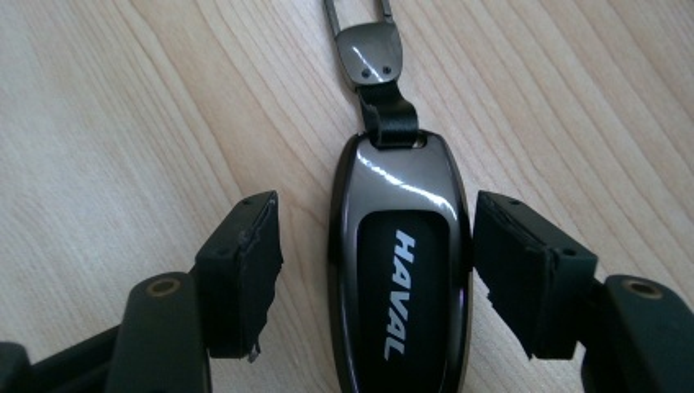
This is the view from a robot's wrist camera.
Which of the two, the glossy dark key fob at <401, 279> or pixel <126, 30>, is further from the camera? -> Pixel <126, 30> is deeper.
Which of the two, pixel <223, 279> or the metal clasp at <372, 49>, is further from the camera? -> The metal clasp at <372, 49> is deeper.
Which of the two, pixel <413, 164> or pixel <341, 95>, is further from the camera? -> Pixel <341, 95> is deeper.
What's the depth of pixel <573, 63> in this frame? -> Its depth is about 12.3cm.
Could you estimate how far pixel <38, 77> is from the camera? -> That's 11.7cm.
How far do you reckon pixel <126, 30> is from the metal clasp at <372, 49>? -> The distance is about 8.3cm.
